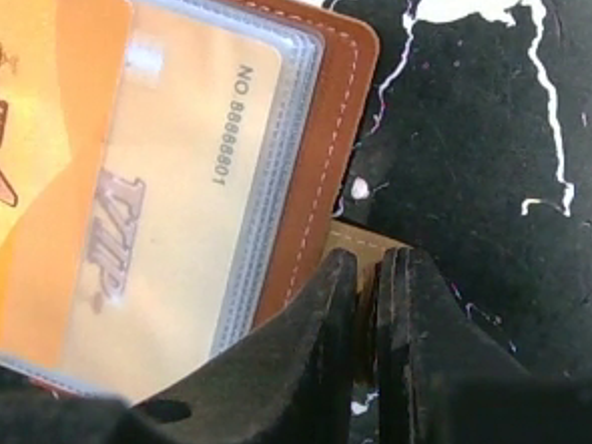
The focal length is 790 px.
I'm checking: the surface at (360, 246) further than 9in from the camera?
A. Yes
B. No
B
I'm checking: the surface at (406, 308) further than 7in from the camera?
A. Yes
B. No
B
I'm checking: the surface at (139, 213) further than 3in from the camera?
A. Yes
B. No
A
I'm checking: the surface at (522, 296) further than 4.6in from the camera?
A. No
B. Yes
B
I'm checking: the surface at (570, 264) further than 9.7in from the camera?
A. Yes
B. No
B
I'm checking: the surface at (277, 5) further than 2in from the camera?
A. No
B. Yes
B
